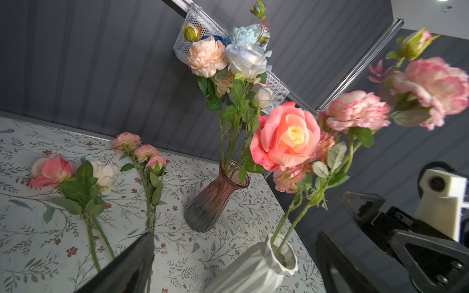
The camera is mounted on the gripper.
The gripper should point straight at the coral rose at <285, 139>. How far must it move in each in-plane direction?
2.4 in to the right; 0.4 in up
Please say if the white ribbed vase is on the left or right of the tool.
right
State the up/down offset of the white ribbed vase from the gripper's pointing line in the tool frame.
9.2 in down
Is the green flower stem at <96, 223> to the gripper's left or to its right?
left
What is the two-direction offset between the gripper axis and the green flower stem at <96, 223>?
11.8 in to the left; 8.4 in down
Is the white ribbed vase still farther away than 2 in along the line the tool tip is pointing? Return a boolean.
true
